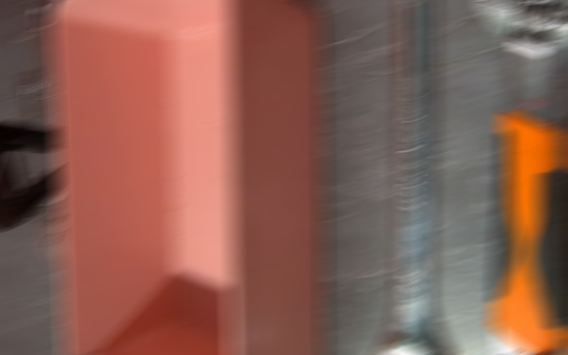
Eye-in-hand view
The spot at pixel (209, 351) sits 34.9 cm from the camera.
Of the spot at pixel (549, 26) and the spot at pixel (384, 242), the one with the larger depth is the spot at pixel (384, 242).
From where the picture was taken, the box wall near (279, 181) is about 24.3 cm away.
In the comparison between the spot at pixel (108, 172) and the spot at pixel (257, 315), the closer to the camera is the spot at pixel (257, 315).
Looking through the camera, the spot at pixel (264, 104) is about 22.7 cm away.
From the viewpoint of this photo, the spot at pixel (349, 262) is 27.8 cm away.
